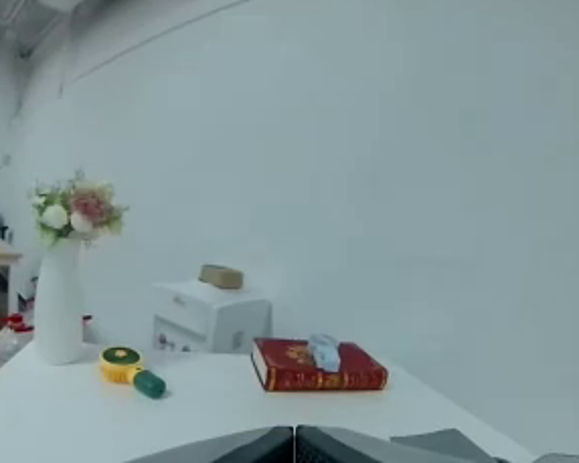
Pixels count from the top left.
[request] Is a white vase in the frame?
[reply] Yep.
[request] I want to know how far the spot at pixel [474, 453] is from the camera. A rough figure will do.
[reply] ~367 mm.
